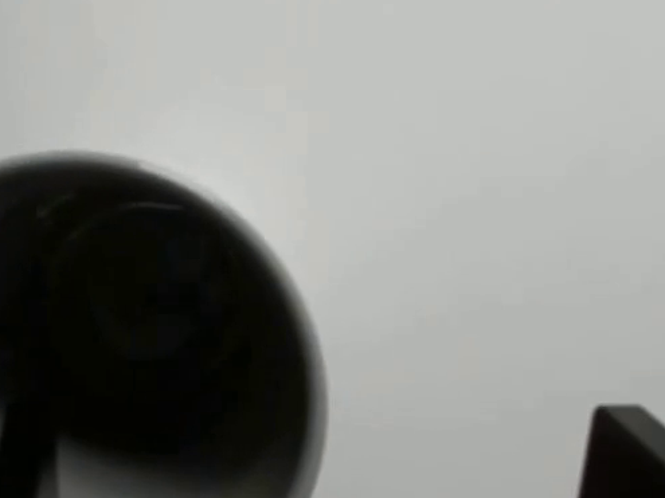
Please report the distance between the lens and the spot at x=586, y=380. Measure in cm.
Approx. 29.5 centimetres
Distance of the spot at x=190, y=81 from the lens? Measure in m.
Approx. 0.275 metres
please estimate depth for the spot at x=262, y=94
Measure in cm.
Approx. 27.7 centimetres
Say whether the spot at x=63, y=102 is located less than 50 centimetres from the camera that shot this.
Yep
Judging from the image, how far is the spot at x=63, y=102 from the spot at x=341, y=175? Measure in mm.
Approx. 80 millimetres
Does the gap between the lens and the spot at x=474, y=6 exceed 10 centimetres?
Yep
